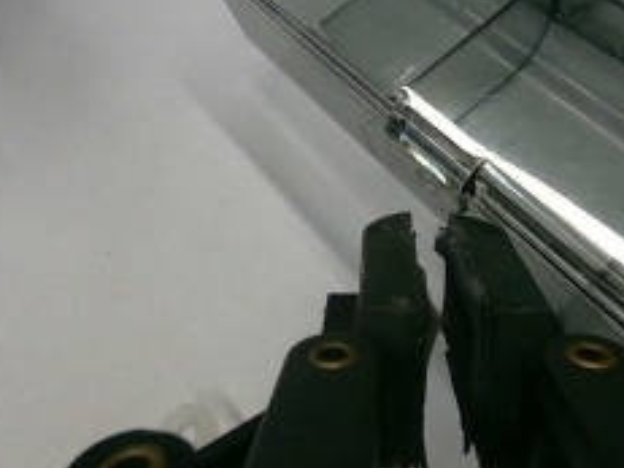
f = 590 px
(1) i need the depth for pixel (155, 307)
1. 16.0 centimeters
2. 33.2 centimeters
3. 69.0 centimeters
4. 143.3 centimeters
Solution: 1. 16.0 centimeters
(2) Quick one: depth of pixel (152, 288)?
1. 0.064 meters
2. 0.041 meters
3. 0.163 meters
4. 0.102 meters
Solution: 3. 0.163 meters
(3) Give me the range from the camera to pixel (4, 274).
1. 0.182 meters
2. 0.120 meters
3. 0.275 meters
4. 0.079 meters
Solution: 1. 0.182 meters
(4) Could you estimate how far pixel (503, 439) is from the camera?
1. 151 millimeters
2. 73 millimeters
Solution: 2. 73 millimeters
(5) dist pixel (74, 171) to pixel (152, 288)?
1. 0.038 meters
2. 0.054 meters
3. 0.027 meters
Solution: 2. 0.054 meters
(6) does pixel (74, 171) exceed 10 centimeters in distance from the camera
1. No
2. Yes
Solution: 2. Yes
